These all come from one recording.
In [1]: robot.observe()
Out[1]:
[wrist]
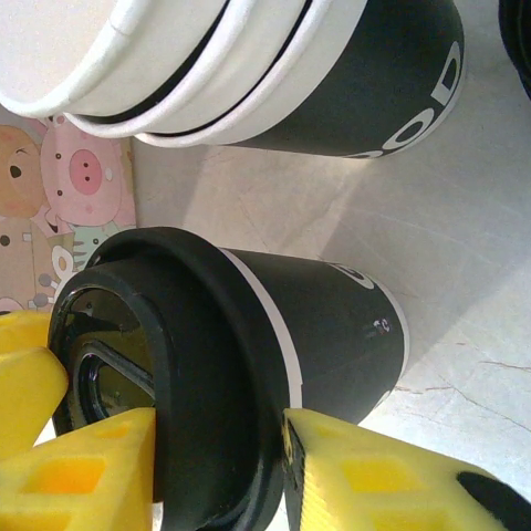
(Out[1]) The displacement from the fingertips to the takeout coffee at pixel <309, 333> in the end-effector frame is two centimetres right, one centimetre up and three centimetres forward.
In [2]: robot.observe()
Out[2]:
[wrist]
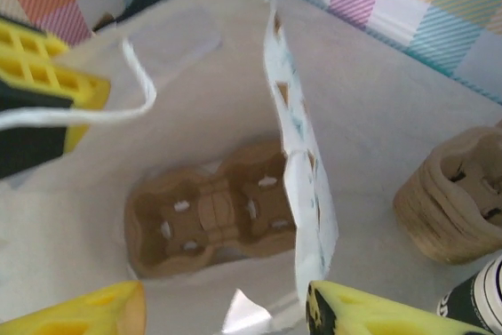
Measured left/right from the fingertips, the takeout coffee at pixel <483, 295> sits twenty-three centimetres right.
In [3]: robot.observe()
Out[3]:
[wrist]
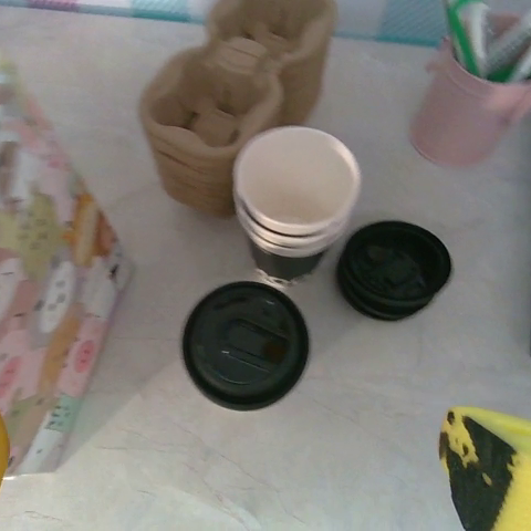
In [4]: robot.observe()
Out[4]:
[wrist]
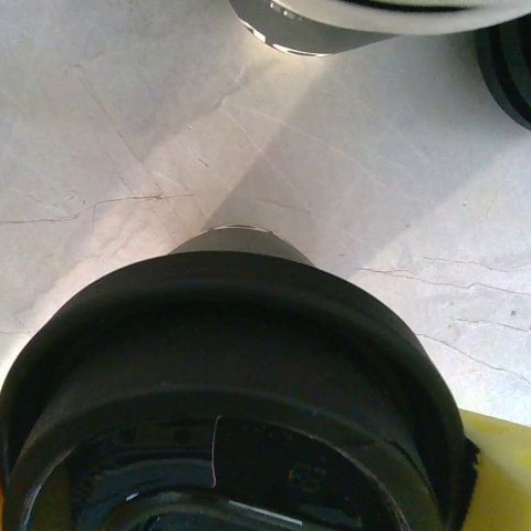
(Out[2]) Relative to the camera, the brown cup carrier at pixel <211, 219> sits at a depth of forty-one centimetres.
